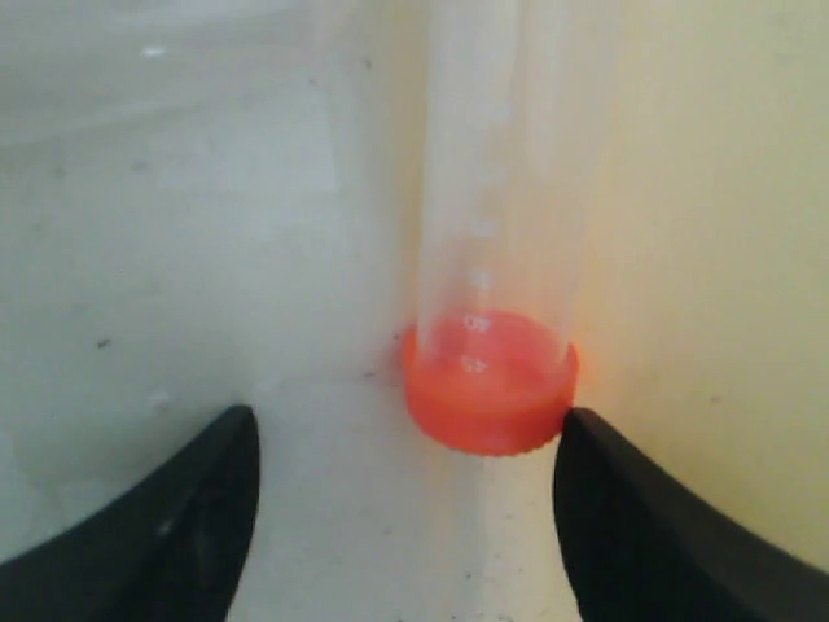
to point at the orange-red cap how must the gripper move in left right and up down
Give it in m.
right: 0.016 m; up: 0.011 m
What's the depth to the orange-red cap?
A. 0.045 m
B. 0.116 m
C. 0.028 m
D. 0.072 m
B
